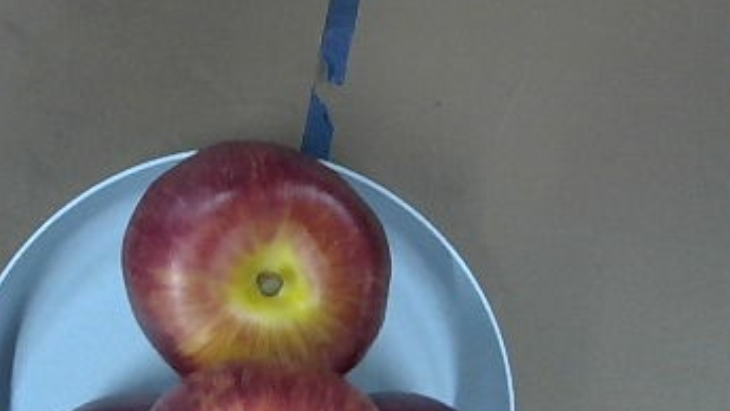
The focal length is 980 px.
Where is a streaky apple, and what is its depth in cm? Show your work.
Pixel: (257, 259)
Opposite edges: (123, 256), (388, 256)
Size in the image = 388 − 123 = 265 px
Actual size ≈ 7.4 cm
Depth = focal length × actual size ÷ size in the image = 980 × 7.4 ÷ 265 = 27.4 cm
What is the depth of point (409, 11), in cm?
33.4
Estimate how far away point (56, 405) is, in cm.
33.2
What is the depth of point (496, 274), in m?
0.341
